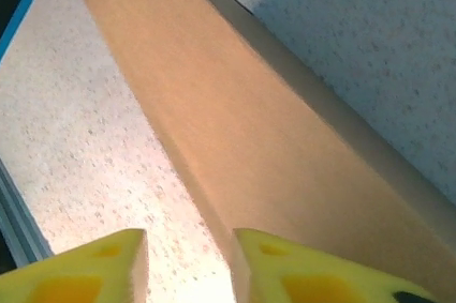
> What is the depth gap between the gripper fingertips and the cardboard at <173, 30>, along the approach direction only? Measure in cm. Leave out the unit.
9.7
